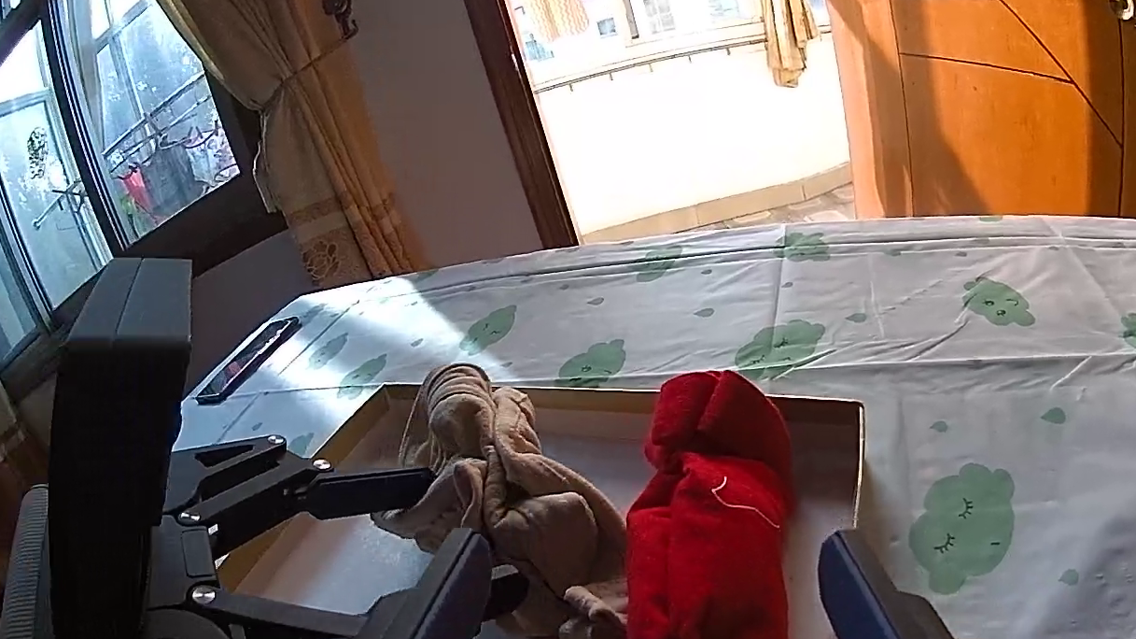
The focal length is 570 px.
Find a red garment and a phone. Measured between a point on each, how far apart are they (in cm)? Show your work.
Red garment: pixel (709, 614), depth: about 15.6 cm
Phone: pixel (279, 331), depth: about 60.0 cm
Offset in the image plane: about 49.7 cm
Depth offset = 60.0 - 15.6 = 44.4 cm
Straight-line distance = sqrt(offset in the image plane^2 + depth offset^2) = sqrt(49.7^2 + 44.4^2) = 66.6 cm
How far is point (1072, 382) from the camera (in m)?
0.247
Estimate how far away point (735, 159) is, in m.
2.639
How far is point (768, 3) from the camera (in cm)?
222.9
